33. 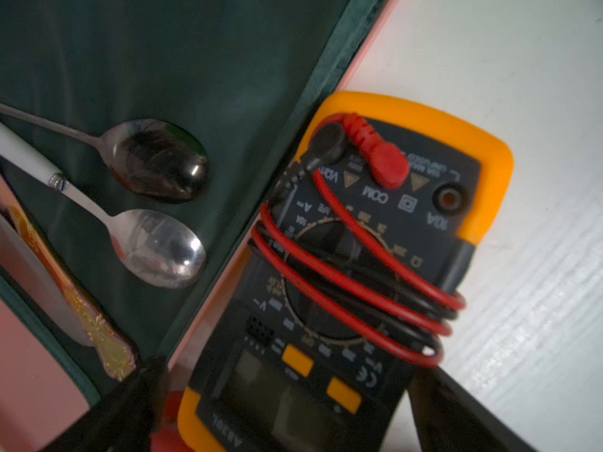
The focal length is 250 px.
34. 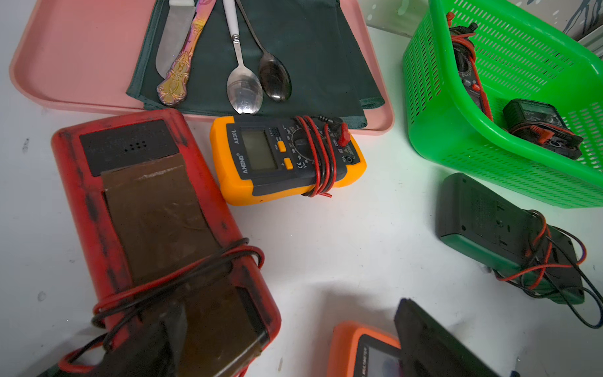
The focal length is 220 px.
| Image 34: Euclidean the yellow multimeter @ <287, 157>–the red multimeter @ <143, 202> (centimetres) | 10.7 |
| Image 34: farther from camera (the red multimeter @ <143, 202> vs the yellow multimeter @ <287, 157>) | yellow multimeter |
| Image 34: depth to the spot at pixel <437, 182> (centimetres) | 30.0 |
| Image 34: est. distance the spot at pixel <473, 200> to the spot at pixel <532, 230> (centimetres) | 7.8 |
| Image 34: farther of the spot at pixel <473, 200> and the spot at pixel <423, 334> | spot at pixel <473, 200> |
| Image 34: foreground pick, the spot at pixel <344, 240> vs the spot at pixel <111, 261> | spot at pixel <111, 261> |
